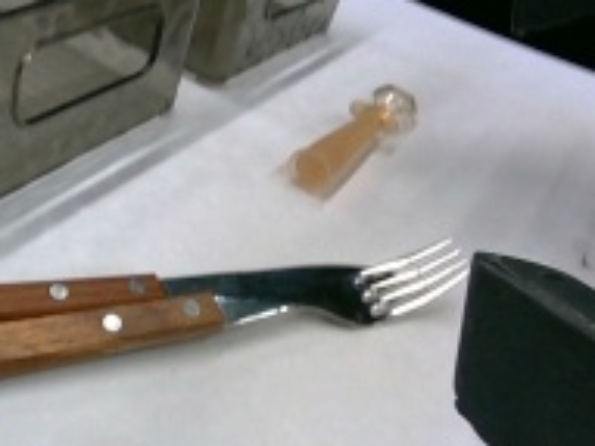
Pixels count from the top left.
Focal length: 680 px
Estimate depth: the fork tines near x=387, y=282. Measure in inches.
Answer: The depth is 11.0 inches.
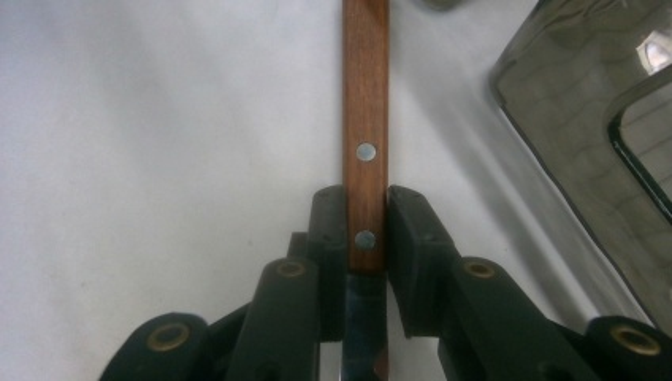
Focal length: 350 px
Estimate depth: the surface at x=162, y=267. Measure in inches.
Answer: The depth is 4.5 inches.
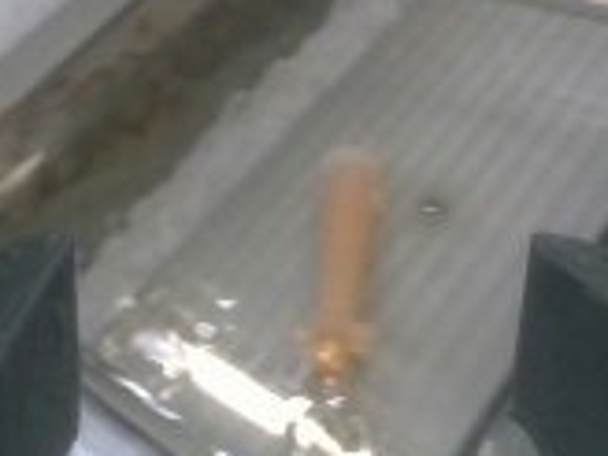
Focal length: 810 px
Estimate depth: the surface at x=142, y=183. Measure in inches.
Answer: The depth is 11.1 inches.
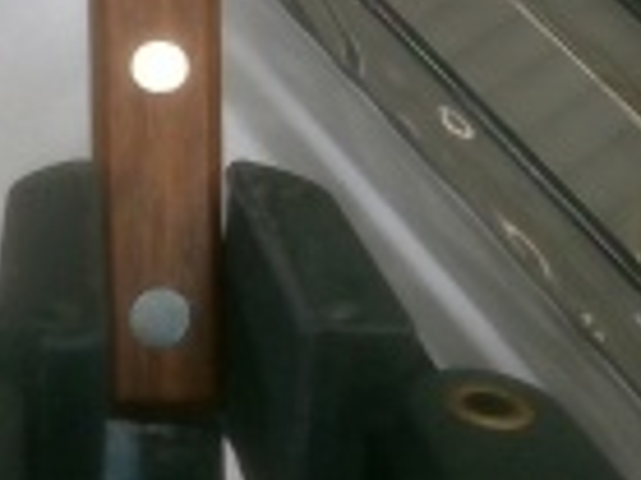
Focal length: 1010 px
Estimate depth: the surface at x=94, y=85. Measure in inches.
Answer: The depth is 3.5 inches.
